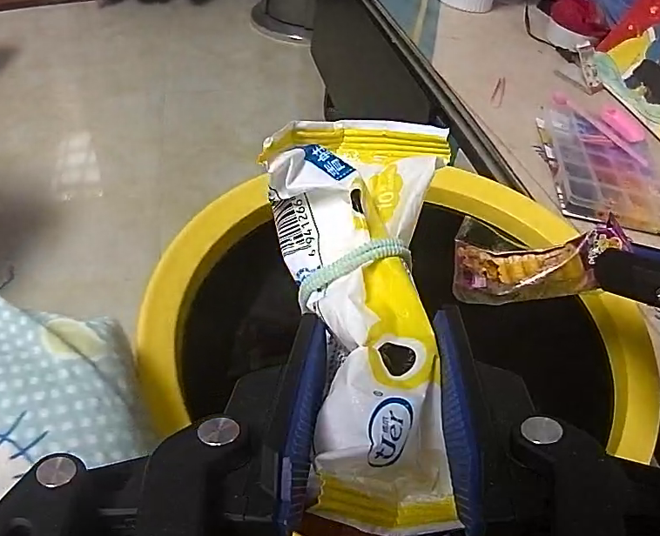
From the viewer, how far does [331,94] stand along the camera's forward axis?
1094 mm

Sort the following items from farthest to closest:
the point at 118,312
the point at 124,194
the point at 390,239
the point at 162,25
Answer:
the point at 162,25 > the point at 124,194 > the point at 118,312 > the point at 390,239

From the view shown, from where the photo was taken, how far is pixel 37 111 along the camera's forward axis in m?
1.223

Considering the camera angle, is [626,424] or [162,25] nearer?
[626,424]

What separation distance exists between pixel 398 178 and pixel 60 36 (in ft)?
5.975

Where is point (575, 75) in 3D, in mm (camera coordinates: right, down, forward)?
(352, -273, 678)

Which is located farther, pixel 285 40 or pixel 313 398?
pixel 285 40

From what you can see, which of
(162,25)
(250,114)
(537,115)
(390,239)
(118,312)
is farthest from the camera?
(162,25)

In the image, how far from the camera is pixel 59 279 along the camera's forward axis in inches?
34.98

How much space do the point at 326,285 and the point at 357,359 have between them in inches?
0.88

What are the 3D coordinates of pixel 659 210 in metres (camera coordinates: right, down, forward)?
(0.328, -0.051, 0.461)

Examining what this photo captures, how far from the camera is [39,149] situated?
112.2cm

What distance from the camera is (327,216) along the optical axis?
130 mm

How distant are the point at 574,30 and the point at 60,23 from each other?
168.1 cm

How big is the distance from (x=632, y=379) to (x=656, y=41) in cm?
58.8

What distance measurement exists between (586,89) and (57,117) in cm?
120.4

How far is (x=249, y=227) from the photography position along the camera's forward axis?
0.313 metres

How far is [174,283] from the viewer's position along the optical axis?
0.872 ft

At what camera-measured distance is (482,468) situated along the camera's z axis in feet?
0.241

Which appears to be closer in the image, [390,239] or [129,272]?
[390,239]

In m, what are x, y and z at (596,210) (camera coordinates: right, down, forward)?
(0.244, -0.049, 0.448)

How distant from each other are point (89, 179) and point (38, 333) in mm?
1007

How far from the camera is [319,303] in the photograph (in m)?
0.120
